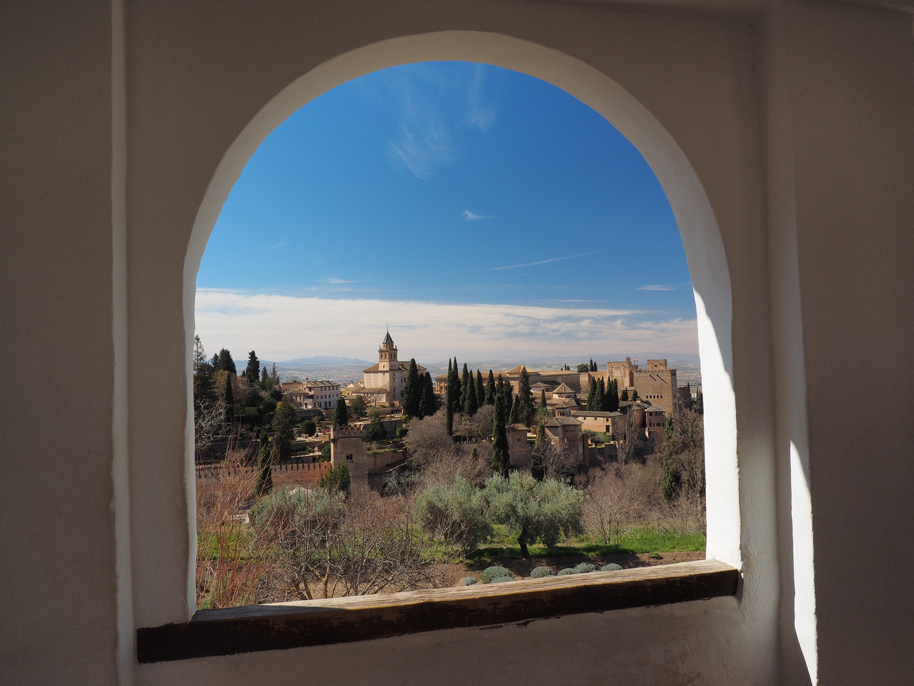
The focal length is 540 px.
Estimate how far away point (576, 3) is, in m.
1.316
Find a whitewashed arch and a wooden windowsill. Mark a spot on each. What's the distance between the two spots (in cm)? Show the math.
Whitewashed arch: pixel (631, 127), depth ≈ 135.9 cm
Wooden windowsill: pixel (429, 610), depth ≈ 127.7 cm
Gap in the image plane ≈ 127.5 cm
Depth gap = 135.9 - 127.7 = 8.2 cm
Total distance = √(gap in the image plane² + depth gap²) = √(127.5² + 8.2²) = 127.8 cm
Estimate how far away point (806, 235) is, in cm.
130.7
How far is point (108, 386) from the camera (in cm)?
123.3
